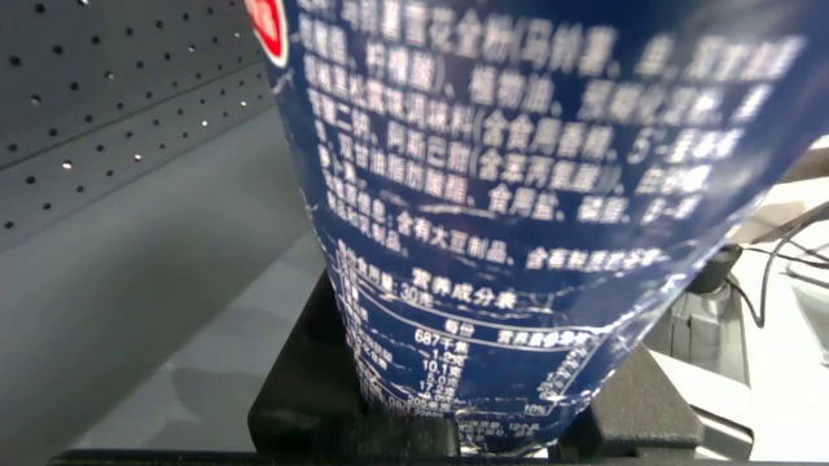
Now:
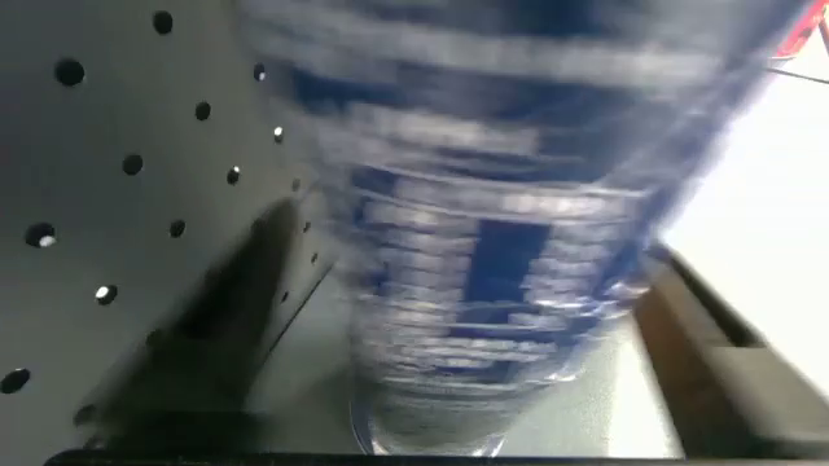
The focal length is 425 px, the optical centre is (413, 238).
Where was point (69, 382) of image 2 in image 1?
[50, 115]
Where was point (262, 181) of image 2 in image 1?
[154, 74]
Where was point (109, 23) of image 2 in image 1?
out of view
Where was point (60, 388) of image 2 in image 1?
[46, 115]
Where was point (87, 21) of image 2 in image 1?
out of view
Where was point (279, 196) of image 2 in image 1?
[163, 86]
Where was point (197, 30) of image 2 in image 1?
out of view
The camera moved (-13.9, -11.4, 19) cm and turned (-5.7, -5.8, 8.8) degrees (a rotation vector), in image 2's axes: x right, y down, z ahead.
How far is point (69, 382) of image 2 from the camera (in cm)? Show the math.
In image 1: (50, 115)
Lens distortion: small
Corrected for the turn = (50, 115) rotated by (5.7, 5.8, -8.8) degrees = (94, 131)
Shift in y = 131 - 382 = -251 px
Pixels from centre = 131 - 238 = -107 px
Depth = (focal length * move down - pixels from centre * move ahead) / shift = (425 * (-11.4) - (-107) * 19) / (-251) = (-4845 - (-2033)) / (-251) = -2812 / (-251) = 11.2 cm
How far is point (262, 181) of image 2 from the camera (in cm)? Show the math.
In image 1: (154, 74)
Lens distortion: small
Corrected for the turn = (154, 74) rotated by (5.7, 5.8, -8.8) degrees = (177, 73)
Shift in y = 73 - 181 = -108 px
Pixels from centre = 73 - 238 = -165 px
Depth = (focal length * move down - pixels from centre * move ahead) / shift = (425 * (-11.4) - (-165) * 19) / (-108) = (-4845 - (-3135)) / (-108) = -1710 / (-108) = 15.8 cm
